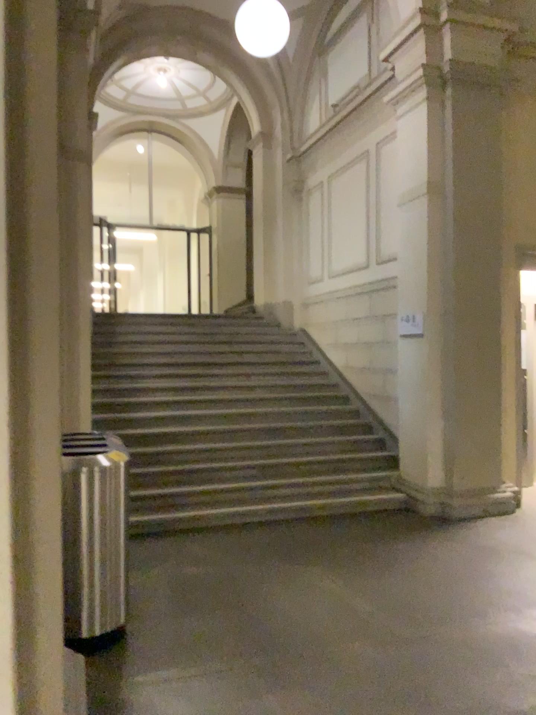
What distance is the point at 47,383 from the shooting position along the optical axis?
208 centimetres

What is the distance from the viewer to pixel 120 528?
3.26m

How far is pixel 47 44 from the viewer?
2076 millimetres

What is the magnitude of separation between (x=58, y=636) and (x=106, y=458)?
1199mm

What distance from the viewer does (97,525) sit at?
3109 millimetres

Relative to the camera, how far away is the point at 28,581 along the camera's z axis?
6.86 ft

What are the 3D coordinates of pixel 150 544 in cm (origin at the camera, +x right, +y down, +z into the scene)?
(-97, 155, 490)

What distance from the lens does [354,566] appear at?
432cm

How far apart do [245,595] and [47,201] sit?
279 centimetres

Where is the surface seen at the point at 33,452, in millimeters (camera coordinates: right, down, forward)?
(-817, 336, 2078)

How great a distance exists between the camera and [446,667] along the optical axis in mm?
2953

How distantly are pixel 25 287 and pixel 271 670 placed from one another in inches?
84.3

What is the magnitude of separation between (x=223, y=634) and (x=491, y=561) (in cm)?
220

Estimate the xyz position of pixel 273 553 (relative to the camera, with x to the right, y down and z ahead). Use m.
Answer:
(0.03, 1.53, 4.65)

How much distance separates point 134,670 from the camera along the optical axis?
116 inches

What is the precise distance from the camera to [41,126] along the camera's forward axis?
2.08m
